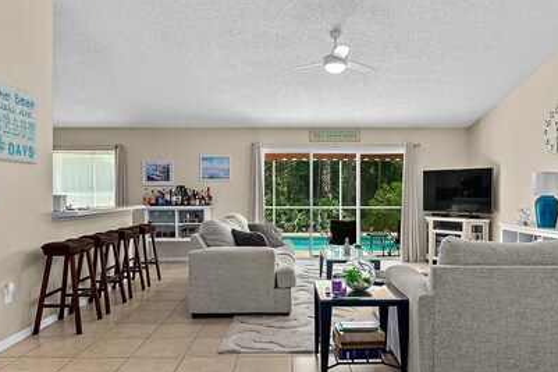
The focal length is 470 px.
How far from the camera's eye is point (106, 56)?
6.07 metres

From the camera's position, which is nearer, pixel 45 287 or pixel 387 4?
pixel 45 287

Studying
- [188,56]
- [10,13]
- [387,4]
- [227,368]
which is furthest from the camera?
[188,56]

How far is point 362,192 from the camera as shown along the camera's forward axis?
29.6 ft

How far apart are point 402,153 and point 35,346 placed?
702 centimetres

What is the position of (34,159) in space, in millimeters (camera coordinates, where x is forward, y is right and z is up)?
(4170, -2114, 223)

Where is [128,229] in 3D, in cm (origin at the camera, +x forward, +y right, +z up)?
(585, -184, -54)

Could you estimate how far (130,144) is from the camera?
906 centimetres

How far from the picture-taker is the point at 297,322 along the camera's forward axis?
170 inches

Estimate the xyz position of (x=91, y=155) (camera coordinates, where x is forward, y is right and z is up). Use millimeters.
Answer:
(9165, -3577, 573)

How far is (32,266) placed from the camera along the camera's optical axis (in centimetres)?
413

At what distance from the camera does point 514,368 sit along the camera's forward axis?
2.57 meters

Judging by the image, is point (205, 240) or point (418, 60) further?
point (418, 60)

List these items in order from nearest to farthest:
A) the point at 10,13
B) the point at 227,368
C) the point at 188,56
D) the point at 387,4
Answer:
the point at 227,368 → the point at 10,13 → the point at 387,4 → the point at 188,56

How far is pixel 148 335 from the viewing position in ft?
13.2

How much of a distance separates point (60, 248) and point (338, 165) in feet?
19.5

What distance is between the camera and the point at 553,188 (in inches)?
210

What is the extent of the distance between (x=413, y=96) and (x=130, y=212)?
458 cm

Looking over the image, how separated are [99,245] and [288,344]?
2.16m

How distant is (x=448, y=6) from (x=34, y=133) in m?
4.11

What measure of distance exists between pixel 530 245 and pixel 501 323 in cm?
49

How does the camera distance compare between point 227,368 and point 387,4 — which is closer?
point 227,368

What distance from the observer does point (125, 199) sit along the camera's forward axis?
8.95 m
